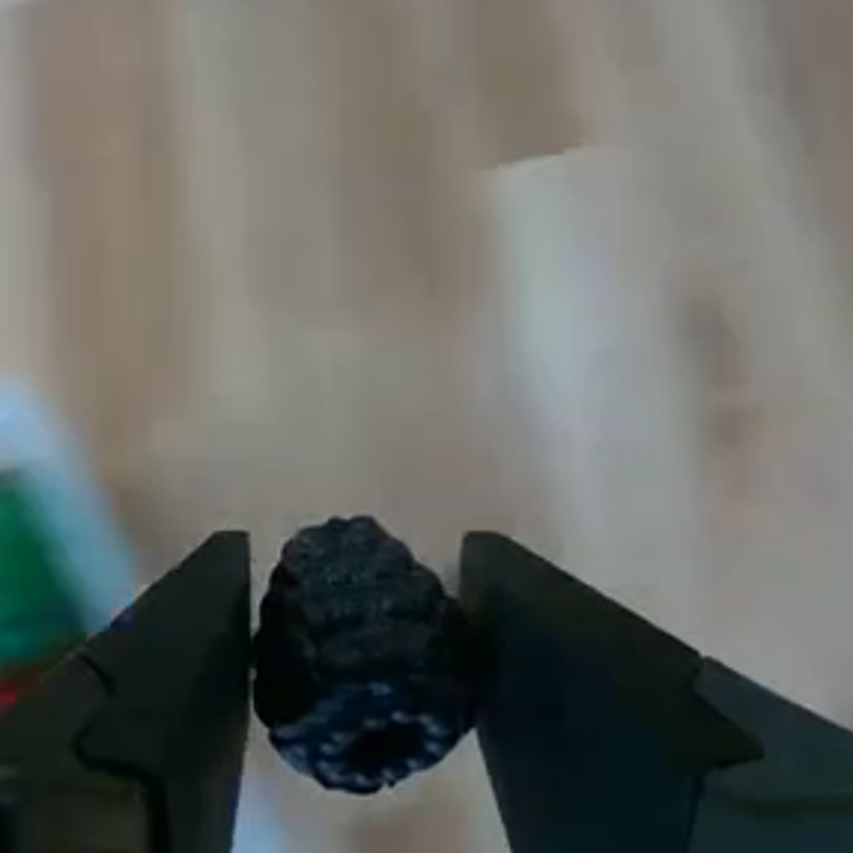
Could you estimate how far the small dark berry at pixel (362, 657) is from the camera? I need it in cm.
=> ~9.3cm
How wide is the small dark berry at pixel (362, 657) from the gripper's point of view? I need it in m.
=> ~0.025m
